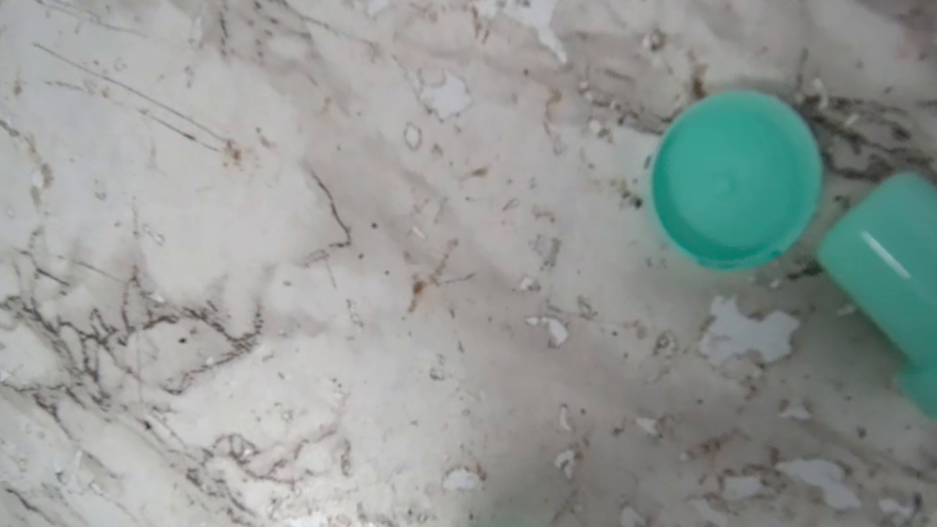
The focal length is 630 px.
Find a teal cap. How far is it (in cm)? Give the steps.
Pixel: (735, 171)
Endpoints: (676, 119), (796, 239)
Size in the image = √((796 − 676)² + (239 − 119)²) = 170 px
True size ≈ 2.7 cm
Distance = focal length × true size / size in the image = 630 × 2.7 / 170 = 10.0 cm
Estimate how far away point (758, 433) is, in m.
0.114
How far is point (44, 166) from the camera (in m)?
0.134
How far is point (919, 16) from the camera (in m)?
0.103
